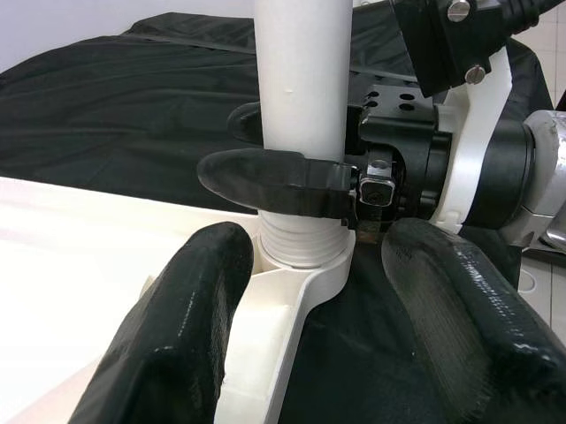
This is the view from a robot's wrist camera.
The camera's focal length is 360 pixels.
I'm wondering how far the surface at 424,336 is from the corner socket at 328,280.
Around 13.0 centimeters.
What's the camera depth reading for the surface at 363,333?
Around 19.7 centimeters.
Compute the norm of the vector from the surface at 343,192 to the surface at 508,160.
Around 6.4 centimeters.
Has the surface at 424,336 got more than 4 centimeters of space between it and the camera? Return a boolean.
True
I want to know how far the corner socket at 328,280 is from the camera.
Around 20.5 centimeters.
